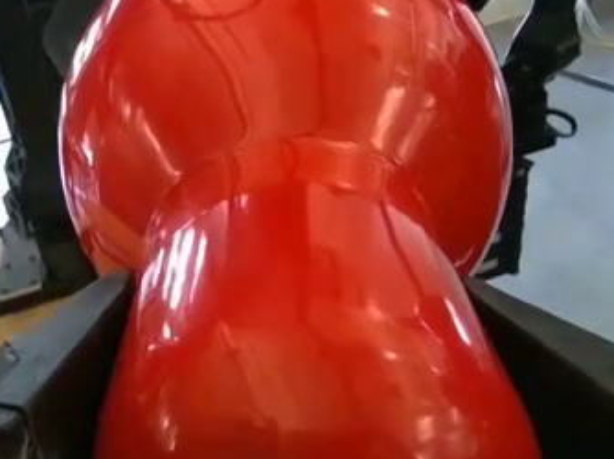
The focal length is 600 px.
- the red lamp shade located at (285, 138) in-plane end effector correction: 0 mm to the right, 31 mm up.
